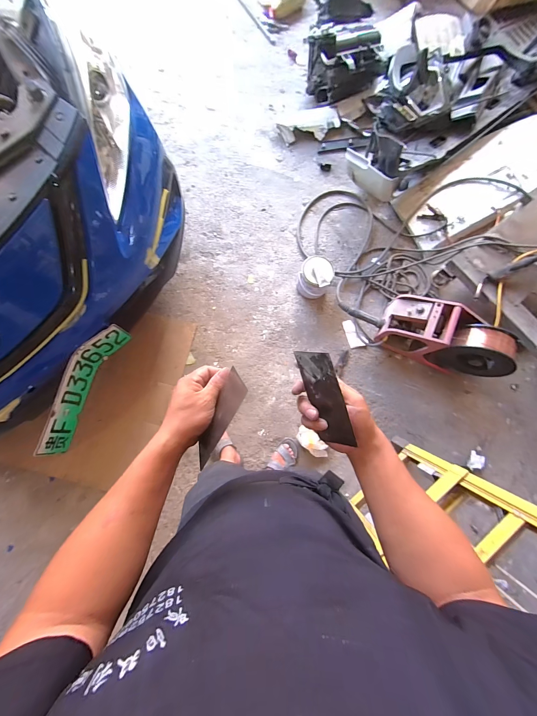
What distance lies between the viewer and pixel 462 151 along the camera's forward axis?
161.4 centimetres

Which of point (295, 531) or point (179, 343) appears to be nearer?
point (295, 531)

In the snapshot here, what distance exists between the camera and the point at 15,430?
1.195 m

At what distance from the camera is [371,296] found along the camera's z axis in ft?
4.819

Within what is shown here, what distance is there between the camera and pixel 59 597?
264 millimetres

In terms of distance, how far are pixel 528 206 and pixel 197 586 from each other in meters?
2.152

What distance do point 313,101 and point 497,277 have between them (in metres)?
1.566

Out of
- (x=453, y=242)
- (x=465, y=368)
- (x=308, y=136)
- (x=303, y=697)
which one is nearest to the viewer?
(x=303, y=697)

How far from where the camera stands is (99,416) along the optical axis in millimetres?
1278

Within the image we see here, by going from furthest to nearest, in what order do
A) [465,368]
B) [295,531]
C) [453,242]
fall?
1. [453,242]
2. [465,368]
3. [295,531]

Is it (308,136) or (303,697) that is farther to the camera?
(308,136)

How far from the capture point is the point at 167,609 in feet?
0.659

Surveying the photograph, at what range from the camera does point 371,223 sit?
5.050 ft

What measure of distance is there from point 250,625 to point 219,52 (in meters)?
2.928

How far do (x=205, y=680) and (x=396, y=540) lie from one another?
0.857ft

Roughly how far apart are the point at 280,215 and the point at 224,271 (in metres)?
0.468

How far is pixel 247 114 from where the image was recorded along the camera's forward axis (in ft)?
5.838

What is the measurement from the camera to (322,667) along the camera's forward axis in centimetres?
16.7

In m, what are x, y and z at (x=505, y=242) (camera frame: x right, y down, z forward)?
(1.159, -0.565, 1.325)

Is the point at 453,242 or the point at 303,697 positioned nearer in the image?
the point at 303,697

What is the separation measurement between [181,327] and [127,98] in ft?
2.840

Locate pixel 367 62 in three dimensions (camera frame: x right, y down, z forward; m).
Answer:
(0.579, -1.735, 1.592)

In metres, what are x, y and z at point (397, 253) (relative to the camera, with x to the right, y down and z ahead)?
(0.720, -0.582, 1.513)
